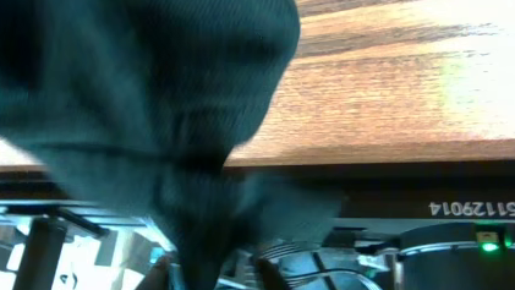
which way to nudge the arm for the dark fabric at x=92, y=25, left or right Pretty sure it's left.
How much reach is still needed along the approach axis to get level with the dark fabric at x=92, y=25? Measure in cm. Roughly 3.5 cm ahead of the tips.
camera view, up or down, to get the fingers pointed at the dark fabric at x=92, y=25 Camera frame says up.
